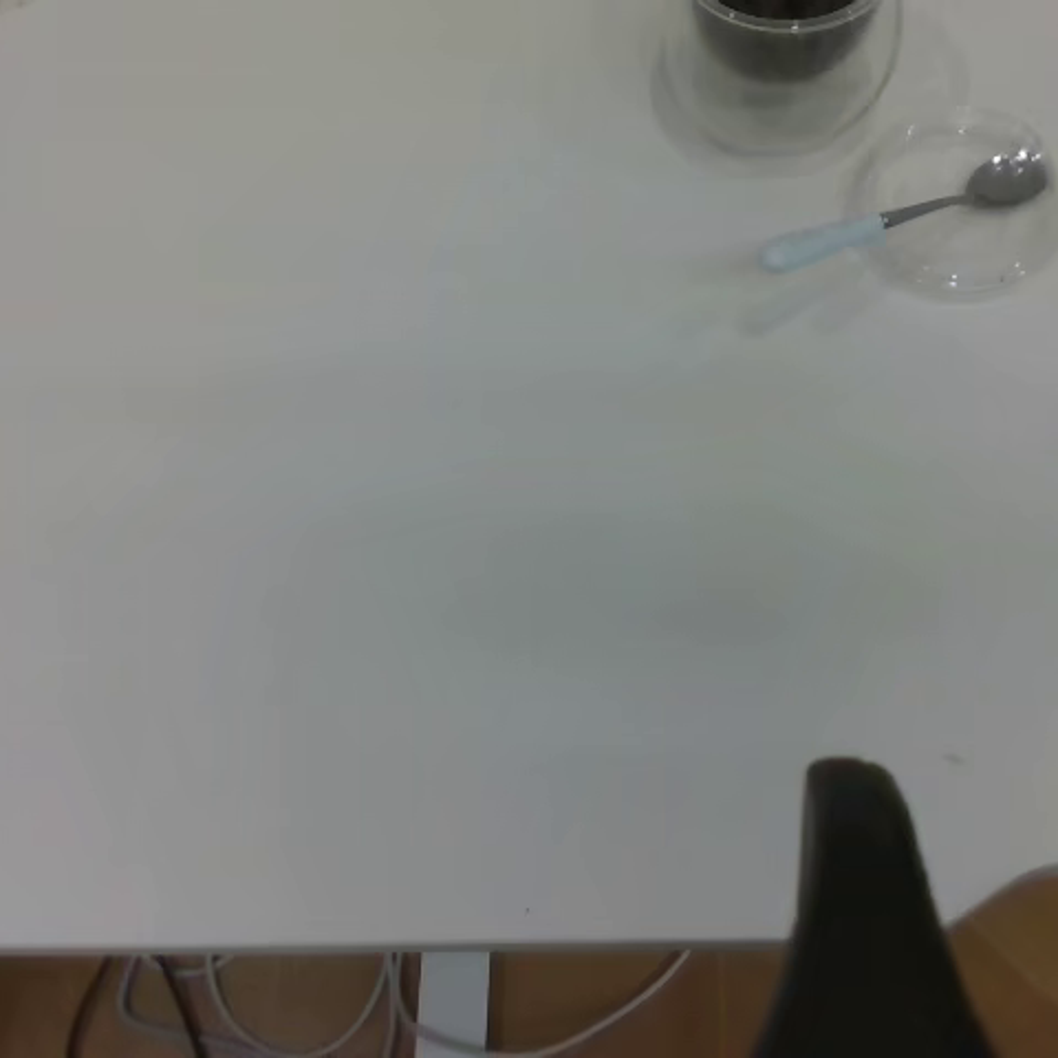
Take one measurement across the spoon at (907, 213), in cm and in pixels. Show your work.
Real size ≈ 12.9 cm
Edge pixels: (764, 261), (1046, 167)
Size in pixels = √((1046 - 764)² + (261 - 167)²) = 297 px
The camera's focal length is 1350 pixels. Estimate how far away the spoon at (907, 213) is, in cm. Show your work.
Distance = focal length × real size / size in pixels = 1350 × 12.9 / 297 = 58.6 cm
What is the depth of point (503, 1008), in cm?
117.6
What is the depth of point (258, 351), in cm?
56.2
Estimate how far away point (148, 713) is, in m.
0.50
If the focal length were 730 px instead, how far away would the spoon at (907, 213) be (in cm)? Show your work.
Distance = focal length × real size / size in pixels = 730 × 12.9 / 297 = 31.7 cm
